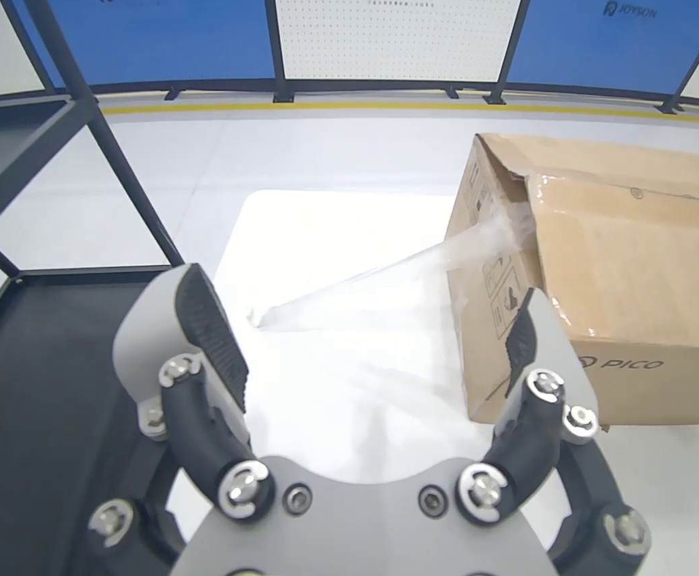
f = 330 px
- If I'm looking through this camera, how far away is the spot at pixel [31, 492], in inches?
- I'd estimate 16.8 in.
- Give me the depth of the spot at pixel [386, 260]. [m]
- Maybe 0.430 m.
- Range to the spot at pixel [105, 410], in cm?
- Its depth is about 50.2 cm.
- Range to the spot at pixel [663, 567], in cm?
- About 22.3 cm.
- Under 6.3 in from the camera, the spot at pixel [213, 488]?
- Yep.
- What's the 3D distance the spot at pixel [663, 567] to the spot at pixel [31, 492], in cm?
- About 71.0 cm apart.
